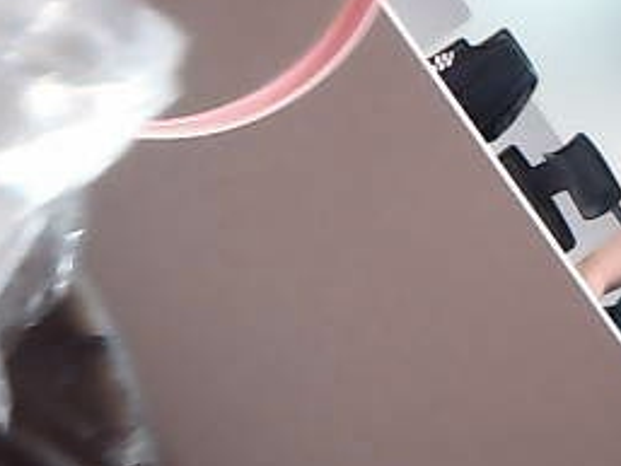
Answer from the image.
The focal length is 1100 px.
[request] please estimate depth for the spot at pixel [257, 404]
(Unit: inches) No need to be exact. Format: JSON
[reply] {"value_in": 28}
[request] what depth is the spot at pixel [450, 162] at
(Unit: inches) No need to be exact. Format: JSON
[reply] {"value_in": 26}
[request] Identify whichever of the spot at pixel [537, 179] and the spot at pixel [561, 63] lies farther from the camera. Format: JSON
[reply] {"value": "spot at pixel [561, 63]"}
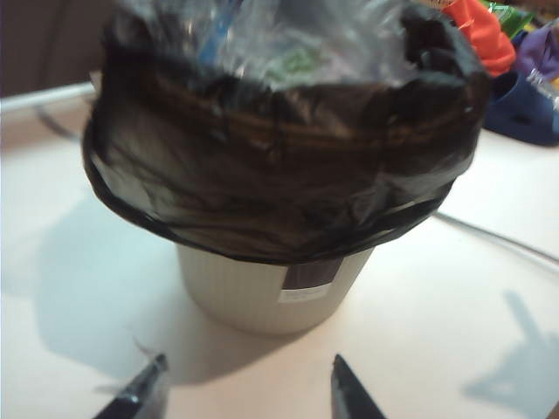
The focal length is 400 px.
[request] please estimate depth for the spot at pixel [480, 113]
(Unit: inches) No need to be exact. Format: JSON
[reply] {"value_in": 9}
[request] what depth is the can @ [263, 298] at
(Unit: inches) No need to be exact. Format: JSON
[reply] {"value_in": 13}
[request] Identify whichever of the spot at pixel [69, 167] and the spot at pixel [481, 36] lies farther from the camera. Format: JSON
[reply] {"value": "spot at pixel [481, 36]"}
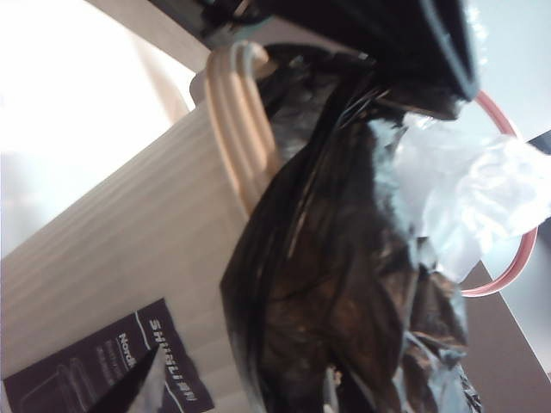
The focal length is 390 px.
[request] please estimate depth for the spot at pixel [494, 375]
(Unit: inches) No need to be exact. Format: JSON
[reply] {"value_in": 23}
[request] what depth is the spot at pixel [535, 82] at
(Unit: inches) No need to be exact. Format: JSON
[reply] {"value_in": 70}
[request] Identify whichever of the spot at pixel [54, 148] and the spot at pixel [141, 132] lies farther from the camera. Format: JSON
[reply] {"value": "spot at pixel [141, 132]"}
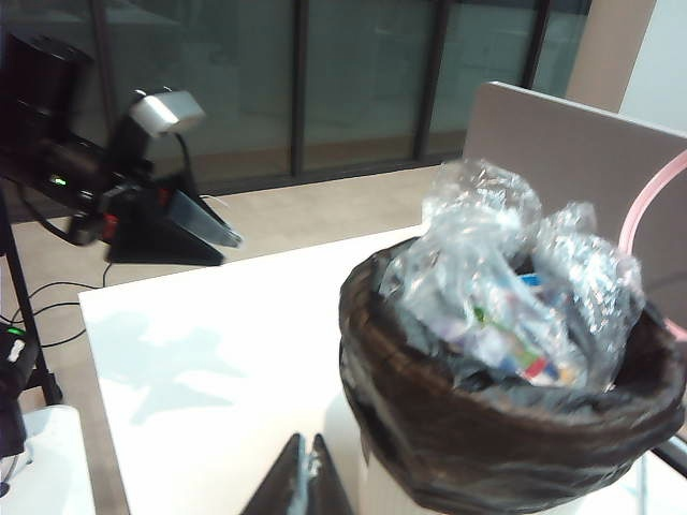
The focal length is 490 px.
[request] please estimate depth for the bag @ [505, 430]
(Unit: inches) No need to be exact. Format: JSON
[reply] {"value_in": 11}
[request] what depth is the spot at pixel [365, 52] at
(Unit: inches) No need to be exact. Format: JSON
[reply] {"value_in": 126}
[request] Identify whichever of the spot at pixel [630, 88] and the spot at pixel [41, 136] lies farther from the camera. Format: JSON
[reply] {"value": "spot at pixel [630, 88]"}
